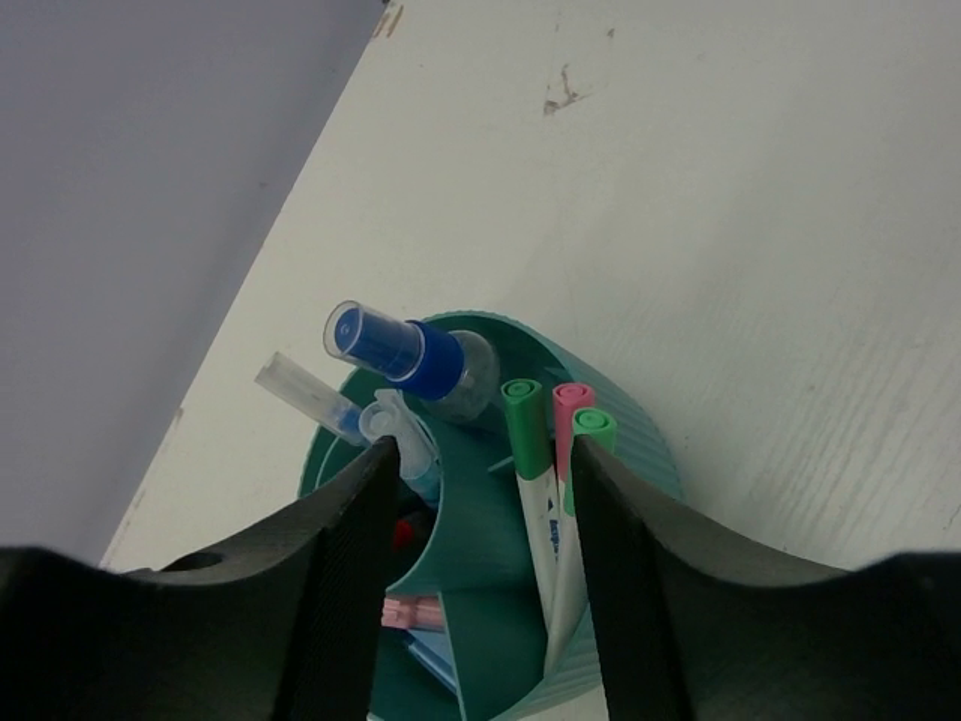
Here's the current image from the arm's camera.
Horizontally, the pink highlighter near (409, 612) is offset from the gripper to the left.
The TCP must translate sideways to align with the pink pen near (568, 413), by 0.02 meters to the right.
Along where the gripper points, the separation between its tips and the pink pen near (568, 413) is 0.02 meters.
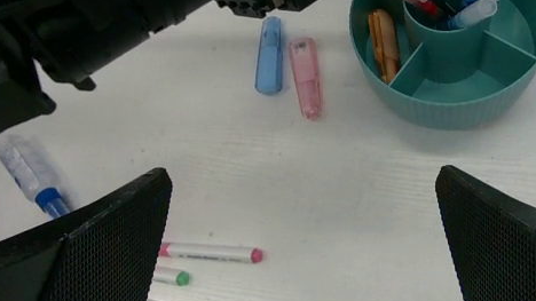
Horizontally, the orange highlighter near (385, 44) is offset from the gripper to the right.
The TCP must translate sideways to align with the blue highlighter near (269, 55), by 0.04 meters to the left.
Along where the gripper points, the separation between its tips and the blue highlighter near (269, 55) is 0.26 meters.
